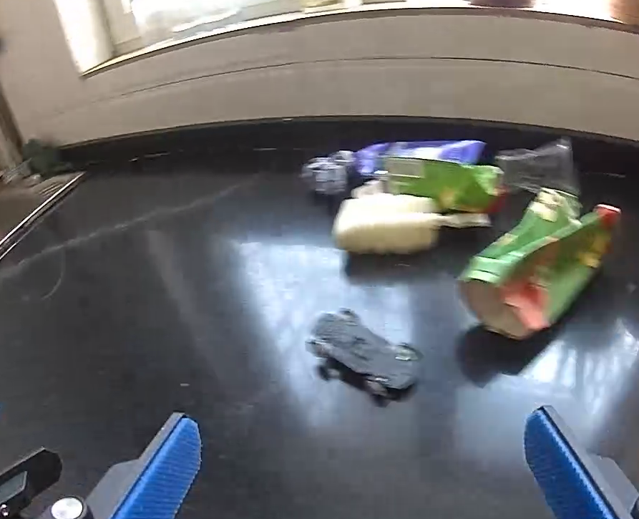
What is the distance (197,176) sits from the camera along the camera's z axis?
569 millimetres

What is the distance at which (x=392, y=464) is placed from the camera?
0.22 m

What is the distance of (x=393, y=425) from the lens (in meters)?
0.24

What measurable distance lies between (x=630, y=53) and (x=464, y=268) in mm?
304

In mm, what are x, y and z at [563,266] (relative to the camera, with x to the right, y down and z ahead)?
(163, 2, 264)

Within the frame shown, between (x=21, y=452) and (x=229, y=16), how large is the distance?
1.923 feet

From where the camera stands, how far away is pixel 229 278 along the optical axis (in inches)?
14.89

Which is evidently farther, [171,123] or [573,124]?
[171,123]

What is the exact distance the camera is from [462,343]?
275mm

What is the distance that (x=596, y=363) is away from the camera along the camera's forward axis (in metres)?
0.24

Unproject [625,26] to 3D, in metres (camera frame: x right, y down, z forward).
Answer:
(0.299, -0.249, 0.321)

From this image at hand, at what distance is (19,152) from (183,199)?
592 millimetres

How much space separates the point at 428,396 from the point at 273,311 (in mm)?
138

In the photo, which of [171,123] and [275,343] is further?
[171,123]

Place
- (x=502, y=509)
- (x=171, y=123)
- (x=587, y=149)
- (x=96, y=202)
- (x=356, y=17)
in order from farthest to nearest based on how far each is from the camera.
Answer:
(x=171, y=123) > (x=96, y=202) > (x=356, y=17) > (x=587, y=149) > (x=502, y=509)

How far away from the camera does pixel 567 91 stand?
1.298 ft

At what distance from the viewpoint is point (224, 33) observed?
525 mm

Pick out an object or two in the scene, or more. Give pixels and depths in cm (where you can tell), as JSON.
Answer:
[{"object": "purple wrapper", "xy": [420, 150]}, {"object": "green packet", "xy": [445, 181], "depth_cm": 35.0}, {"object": "windowsill", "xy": [434, 16], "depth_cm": 41.2}, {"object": "black countertop", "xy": [220, 288], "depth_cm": 36.9}, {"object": "small black toy car", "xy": [366, 356], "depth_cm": 27.0}]
